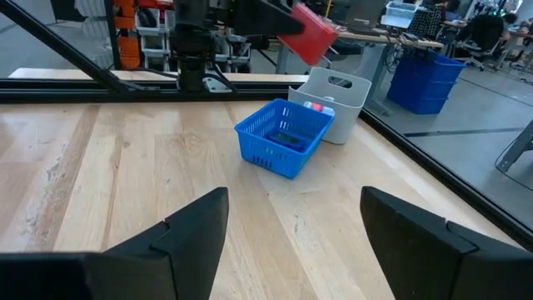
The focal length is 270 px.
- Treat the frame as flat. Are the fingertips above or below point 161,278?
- In the frame, the fingertips are above point 161,278.
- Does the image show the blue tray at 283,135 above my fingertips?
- Yes.
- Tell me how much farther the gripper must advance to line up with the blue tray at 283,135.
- The blue tray at 283,135 is 38.0 cm ahead.
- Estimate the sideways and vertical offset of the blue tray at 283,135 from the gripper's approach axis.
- It's 1.7 cm to the right and 9.2 cm down.
